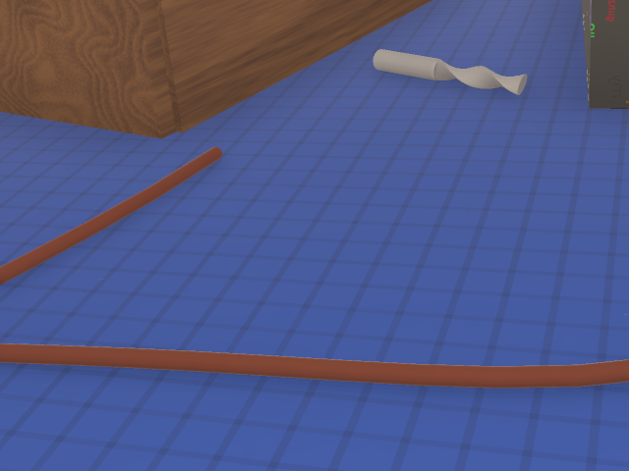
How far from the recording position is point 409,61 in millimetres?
447

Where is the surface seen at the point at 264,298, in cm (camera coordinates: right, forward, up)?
(-1.4, 28.6, -1.8)

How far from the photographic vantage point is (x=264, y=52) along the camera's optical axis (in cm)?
45.2

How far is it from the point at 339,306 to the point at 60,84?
0.686 ft

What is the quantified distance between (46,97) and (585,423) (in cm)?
29.7

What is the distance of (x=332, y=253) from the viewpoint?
0.307 metres

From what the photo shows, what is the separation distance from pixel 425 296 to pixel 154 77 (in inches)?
6.80

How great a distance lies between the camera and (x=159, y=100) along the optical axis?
1.332ft

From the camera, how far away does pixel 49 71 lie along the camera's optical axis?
0.433 m

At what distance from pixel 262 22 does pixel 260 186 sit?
0.384 feet

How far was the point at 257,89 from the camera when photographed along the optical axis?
1.482ft

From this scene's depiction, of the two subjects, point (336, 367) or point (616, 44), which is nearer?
point (336, 367)

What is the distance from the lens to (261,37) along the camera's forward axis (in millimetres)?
448

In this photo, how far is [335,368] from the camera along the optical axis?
0.801 feet

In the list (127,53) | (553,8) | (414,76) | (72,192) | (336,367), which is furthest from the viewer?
(553,8)

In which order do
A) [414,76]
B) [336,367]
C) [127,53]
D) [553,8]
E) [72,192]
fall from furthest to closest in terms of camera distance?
[553,8] → [414,76] → [127,53] → [72,192] → [336,367]

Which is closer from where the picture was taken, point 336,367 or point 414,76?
point 336,367

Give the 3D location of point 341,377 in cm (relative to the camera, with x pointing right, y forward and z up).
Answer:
(0.6, 24.4, -3.4)

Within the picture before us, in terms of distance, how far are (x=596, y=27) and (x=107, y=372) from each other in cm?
22.7

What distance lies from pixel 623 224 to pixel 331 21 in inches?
8.91

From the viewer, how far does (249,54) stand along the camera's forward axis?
1.452ft

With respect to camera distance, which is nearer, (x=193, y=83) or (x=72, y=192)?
(x=72, y=192)

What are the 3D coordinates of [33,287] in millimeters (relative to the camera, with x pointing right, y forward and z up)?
(-84, 306, -16)
